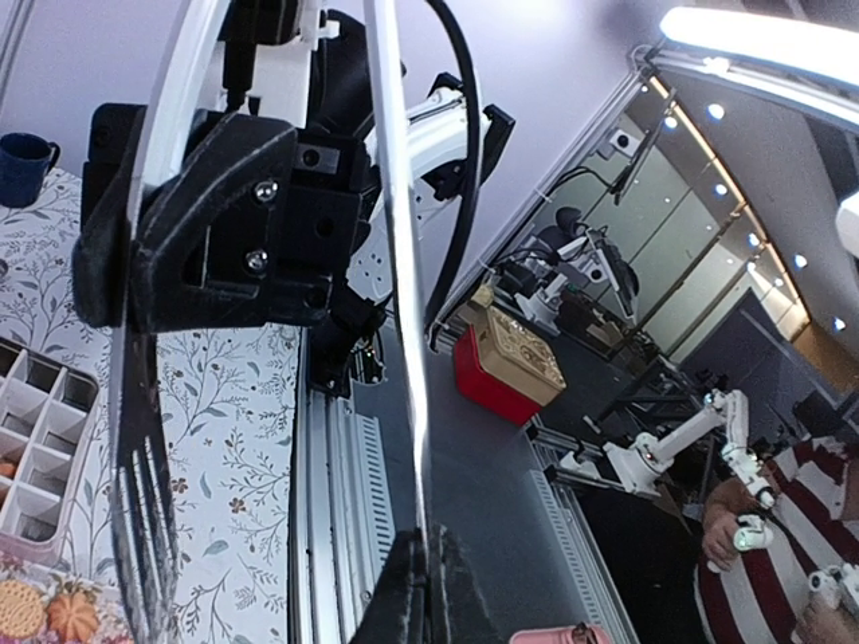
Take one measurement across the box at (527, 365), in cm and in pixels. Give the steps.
Physical span ≈ 22.5 cm
Edge pixels: (474, 327), (561, 390)
Span in the image = √((561 - 474)² + (390 - 327)²) = 107 px
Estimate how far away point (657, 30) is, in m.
0.68
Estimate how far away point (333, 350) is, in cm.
69.3
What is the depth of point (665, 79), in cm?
69.3
